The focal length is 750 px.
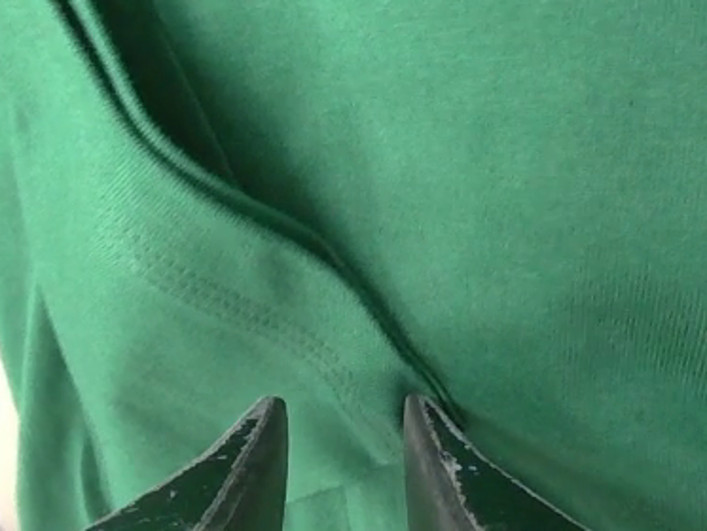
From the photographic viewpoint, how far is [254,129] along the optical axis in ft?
0.47

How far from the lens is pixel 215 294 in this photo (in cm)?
14.3

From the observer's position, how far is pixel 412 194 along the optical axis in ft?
0.41

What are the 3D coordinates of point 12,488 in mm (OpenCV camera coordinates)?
(-134, 88, 286)

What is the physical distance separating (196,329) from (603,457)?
3.15 inches

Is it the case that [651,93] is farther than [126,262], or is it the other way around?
[126,262]

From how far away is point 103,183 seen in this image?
143mm

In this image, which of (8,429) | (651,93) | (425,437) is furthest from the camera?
(8,429)

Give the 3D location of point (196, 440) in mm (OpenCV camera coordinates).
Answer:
(-36, 40, 166)

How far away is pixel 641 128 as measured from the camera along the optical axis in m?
0.10

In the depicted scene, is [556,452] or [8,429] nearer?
[556,452]

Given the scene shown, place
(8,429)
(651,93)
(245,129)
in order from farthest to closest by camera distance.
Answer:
(8,429) > (245,129) > (651,93)

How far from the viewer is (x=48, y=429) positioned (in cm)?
20.5

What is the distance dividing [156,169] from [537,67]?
0.07 metres

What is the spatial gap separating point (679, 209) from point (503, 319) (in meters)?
0.03

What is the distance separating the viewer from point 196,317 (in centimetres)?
14.6

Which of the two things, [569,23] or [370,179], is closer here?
[569,23]

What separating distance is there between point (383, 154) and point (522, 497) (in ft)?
0.20

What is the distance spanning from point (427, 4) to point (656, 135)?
40mm

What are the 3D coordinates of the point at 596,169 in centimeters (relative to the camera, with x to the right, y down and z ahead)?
(3.3, -1.3, 10.3)

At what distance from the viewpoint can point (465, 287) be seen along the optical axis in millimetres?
121

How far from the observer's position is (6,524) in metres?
0.30
